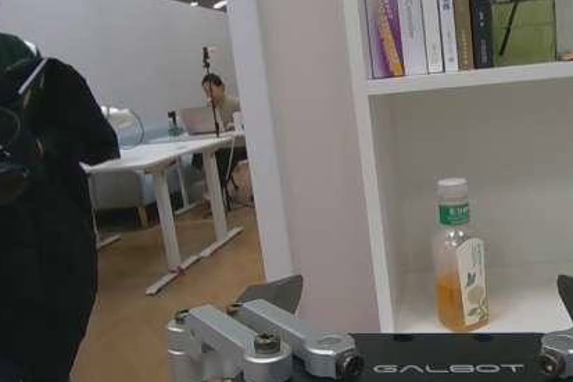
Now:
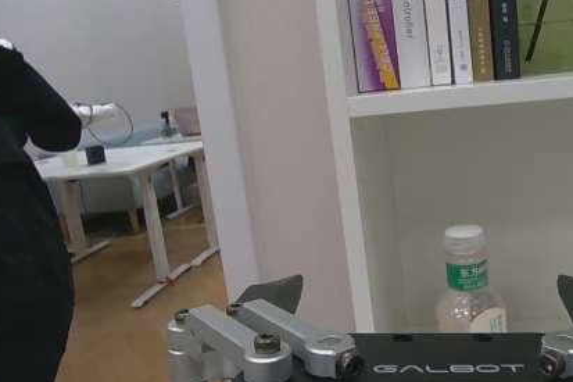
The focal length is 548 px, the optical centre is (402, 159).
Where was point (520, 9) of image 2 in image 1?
[495, 16]
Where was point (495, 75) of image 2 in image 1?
[475, 65]
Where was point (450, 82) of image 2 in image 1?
[441, 70]
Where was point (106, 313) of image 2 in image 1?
[121, 299]
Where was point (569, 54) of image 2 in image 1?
[532, 51]
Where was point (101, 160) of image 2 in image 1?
[117, 156]
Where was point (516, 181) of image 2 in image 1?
[496, 152]
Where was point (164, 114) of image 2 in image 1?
[171, 114]
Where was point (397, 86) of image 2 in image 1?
[402, 74]
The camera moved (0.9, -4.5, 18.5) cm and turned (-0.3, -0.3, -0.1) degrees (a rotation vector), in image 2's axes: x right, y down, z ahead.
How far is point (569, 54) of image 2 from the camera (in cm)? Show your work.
In image 1: (532, 51)
Lens distortion: small
With the camera's turn undone = (532, 51) rotated by (0.3, 0.3, 0.1) degrees = (535, 48)
Disparity in x = 535 - 569 = -34 px
Pixels from centre = 535 - 402 = 133 px
Depth = (focal length * move right - pixels from centre * move ahead) / disparity = (548 * 0.9 - 133 * 18.5) / (-34) = (493.2 - 2460.5) / (-34) = -1967.3 / (-34) = 57.9 cm
